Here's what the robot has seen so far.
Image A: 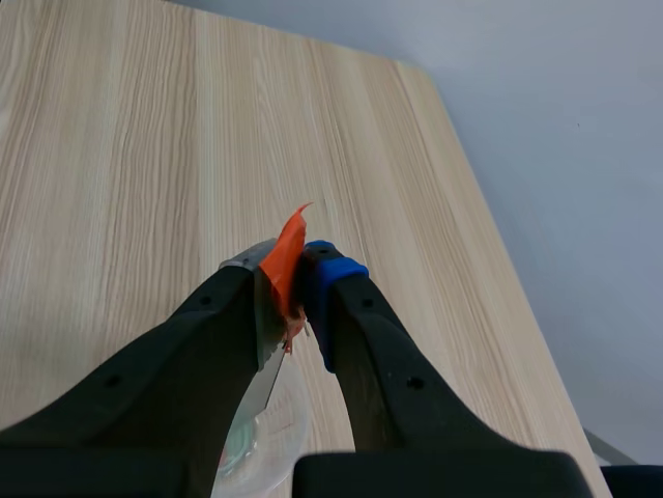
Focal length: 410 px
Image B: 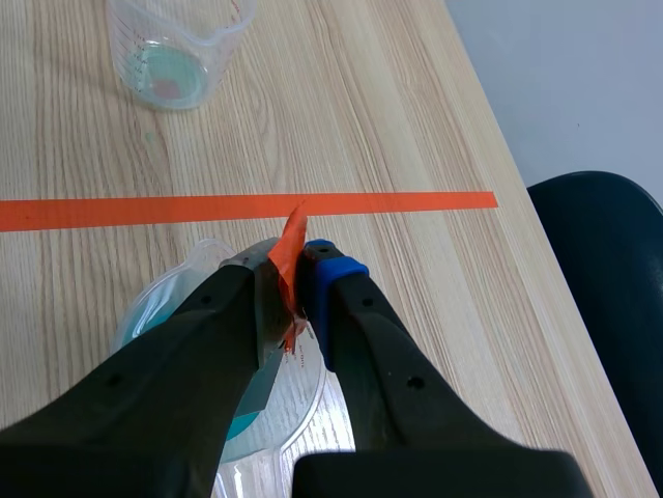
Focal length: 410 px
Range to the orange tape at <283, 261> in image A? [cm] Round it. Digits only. 11
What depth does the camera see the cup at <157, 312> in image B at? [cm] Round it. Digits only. 18
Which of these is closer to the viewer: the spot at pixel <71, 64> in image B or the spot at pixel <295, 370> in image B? spot at pixel <295, 370> in image B
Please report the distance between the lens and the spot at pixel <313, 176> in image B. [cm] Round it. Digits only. 35
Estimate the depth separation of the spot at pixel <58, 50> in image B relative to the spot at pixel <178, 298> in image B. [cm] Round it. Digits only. 10
